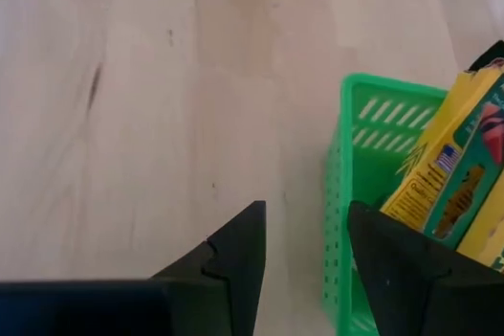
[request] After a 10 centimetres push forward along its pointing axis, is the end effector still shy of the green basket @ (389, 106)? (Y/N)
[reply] N
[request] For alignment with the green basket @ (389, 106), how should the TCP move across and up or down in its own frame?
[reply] right: 3.8 centimetres, then up: 2.9 centimetres
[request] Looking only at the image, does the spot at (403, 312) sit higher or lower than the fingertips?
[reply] lower
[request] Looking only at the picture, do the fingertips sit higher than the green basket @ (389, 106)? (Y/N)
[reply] N
